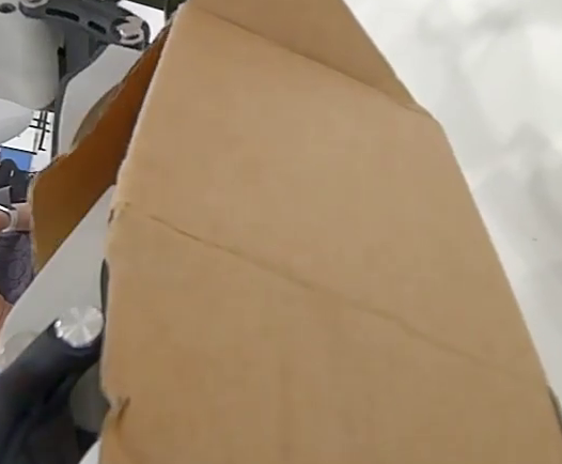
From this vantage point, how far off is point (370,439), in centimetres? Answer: 6.9 centimetres.
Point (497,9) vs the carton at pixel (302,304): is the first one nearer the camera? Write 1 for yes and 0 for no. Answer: 0
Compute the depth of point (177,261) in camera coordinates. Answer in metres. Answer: 0.071 metres.
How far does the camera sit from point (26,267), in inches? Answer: 36.1 inches.
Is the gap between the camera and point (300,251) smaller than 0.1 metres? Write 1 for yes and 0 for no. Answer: 1
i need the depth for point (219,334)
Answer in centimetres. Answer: 6.7 centimetres.
